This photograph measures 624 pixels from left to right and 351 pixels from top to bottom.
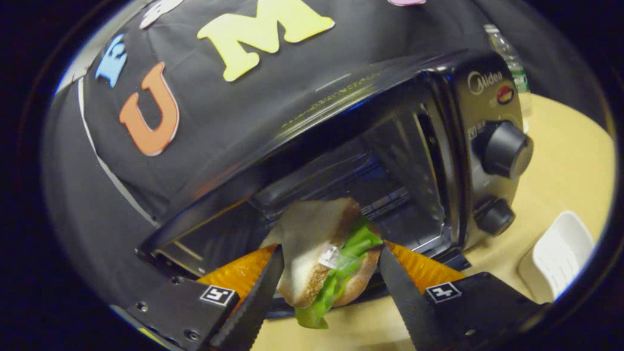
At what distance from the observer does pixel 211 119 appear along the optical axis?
486 mm

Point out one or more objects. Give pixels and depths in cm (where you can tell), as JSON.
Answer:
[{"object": "bottle", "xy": [514, 71]}, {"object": "white tray", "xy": [556, 254]}, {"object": "sandwich", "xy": [326, 254], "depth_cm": 12.5}]

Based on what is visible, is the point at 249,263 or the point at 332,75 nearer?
the point at 249,263

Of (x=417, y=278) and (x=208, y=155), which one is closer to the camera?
(x=417, y=278)

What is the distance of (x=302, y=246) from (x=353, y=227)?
0.142 ft

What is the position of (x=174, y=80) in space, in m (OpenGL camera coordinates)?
(-0.436, 0.328, -0.413)

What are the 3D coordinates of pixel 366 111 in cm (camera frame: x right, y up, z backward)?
(2.2, 2.9, -7.1)

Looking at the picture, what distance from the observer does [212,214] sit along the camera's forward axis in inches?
3.93

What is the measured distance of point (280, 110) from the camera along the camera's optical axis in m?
0.486

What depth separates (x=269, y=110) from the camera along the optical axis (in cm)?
48.4

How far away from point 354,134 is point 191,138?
1.962 feet

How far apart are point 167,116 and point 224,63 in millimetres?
271

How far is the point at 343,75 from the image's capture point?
44.7 cm

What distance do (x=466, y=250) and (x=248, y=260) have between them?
7.51 inches

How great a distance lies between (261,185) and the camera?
0.297 ft

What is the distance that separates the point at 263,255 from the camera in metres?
0.123

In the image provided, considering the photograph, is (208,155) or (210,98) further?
(208,155)

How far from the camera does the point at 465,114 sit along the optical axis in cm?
6.1
